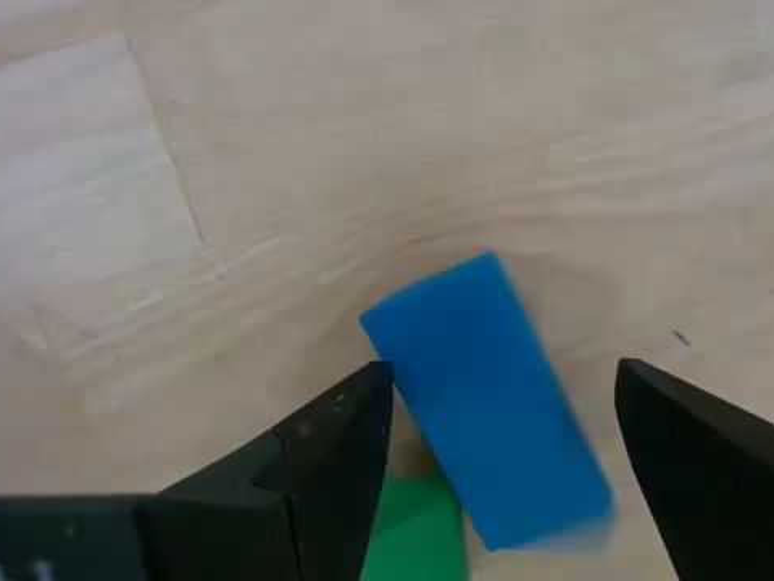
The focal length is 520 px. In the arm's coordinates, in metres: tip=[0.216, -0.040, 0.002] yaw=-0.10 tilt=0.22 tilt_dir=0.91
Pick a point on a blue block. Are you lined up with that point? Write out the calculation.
Blue block: pixel (487, 401)
Spot straight below the gripper: (499, 386)
Error right in the image ≈ -0.004 m
Error up in the image ≈ 0.000 m
Image right, in the arm's axes = (cos(yaw), sin(yaw)) = (cos(-0.10), sin(-0.10)) = (0.995, -0.100)
Image up, in the arm's axes = (-sin(yaw), cos(yaw)) = (0.100, 0.995)
Move = error right · image right + error up · image up = -0.004 · (0.995, -0.100) + 0.000 · (0.100, 0.995) = (-0.004, 0.000) m
New position = tip + move = (0.216, -0.040) + (-0.004, 0.000) = (0.212, -0.040) m
Distance to move = √((-0.004)² + 0.000²) = 0.004 m
Lined up (within 0.02 m)? 0.004 < 0.02, so yes
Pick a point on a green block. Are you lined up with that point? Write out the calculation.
Green block: pixel (410, 525)
Spot straight below the gripper: (499, 386)
Error right in the image ≈ -0.019 m
Error up in the image ≈ -0.026 m
Image right, in the arm's axes = (cos(yaw), sin(yaw)) = (cos(-0.10), sin(-0.10)) = (0.995, -0.100)
Image up, in the arm's axes = (-sin(yaw), cos(yaw)) = (0.100, 0.995)
Move = error right · image right + error up · image up = -0.019 · (0.995, -0.100) + (-0.026) · (0.100, 0.995) = (-0.022, -0.024) m
New position = tip + move = (0.216, -0.040) + (-0.022, -0.024) = (0.194, -0.064) m
Distance to move = √((-0.022)² + (-0.024)²) = 0.033 m
Lined up (within 0.02 m)? 0.033 ≥ 0.02, so no
